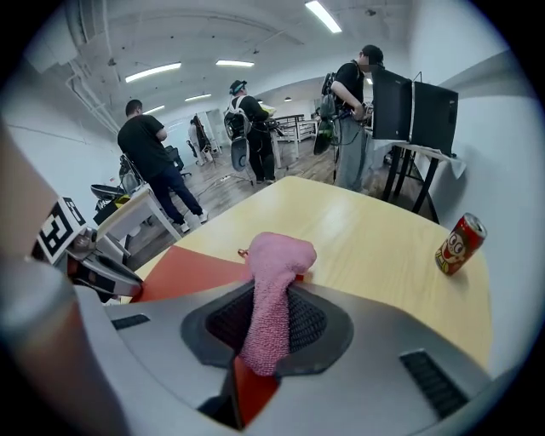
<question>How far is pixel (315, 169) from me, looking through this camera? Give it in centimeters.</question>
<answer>222 cm</answer>
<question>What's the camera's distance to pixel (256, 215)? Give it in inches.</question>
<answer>12 in</answer>
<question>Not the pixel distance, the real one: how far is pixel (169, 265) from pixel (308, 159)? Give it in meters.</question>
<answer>2.99 m</answer>
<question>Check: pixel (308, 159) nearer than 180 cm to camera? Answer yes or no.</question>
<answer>no</answer>
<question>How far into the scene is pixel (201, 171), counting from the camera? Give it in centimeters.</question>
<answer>374 cm</answer>
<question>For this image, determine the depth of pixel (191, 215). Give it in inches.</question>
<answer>73 in</answer>
